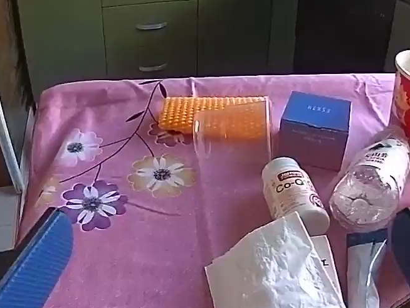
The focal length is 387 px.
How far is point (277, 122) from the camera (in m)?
0.52
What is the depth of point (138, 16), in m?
1.79
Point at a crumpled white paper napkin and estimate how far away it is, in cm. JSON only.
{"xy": [279, 296], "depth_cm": 24.3}
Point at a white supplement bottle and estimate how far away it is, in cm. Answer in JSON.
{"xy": [295, 193], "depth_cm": 33.3}
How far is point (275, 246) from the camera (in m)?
0.28
